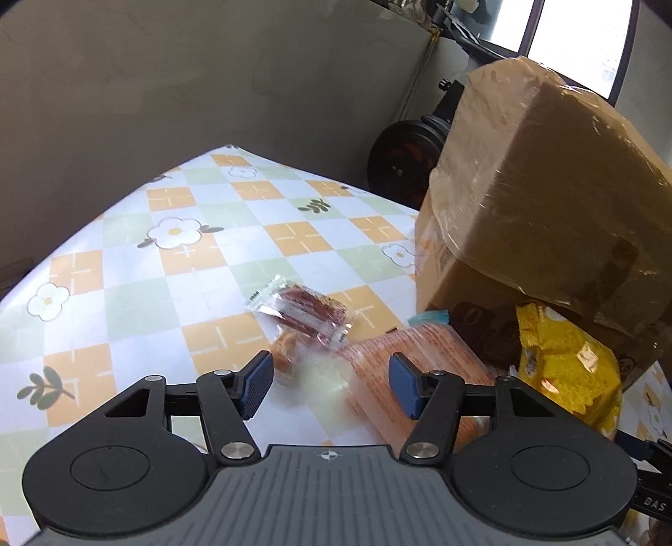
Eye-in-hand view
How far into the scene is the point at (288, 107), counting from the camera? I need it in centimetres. 102.0
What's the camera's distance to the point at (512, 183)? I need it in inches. 6.2
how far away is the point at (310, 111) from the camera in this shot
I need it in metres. 1.089
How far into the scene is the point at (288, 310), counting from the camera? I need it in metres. 0.236
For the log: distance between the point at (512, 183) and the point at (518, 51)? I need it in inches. 60.6
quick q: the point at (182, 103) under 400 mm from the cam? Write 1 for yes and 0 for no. 0
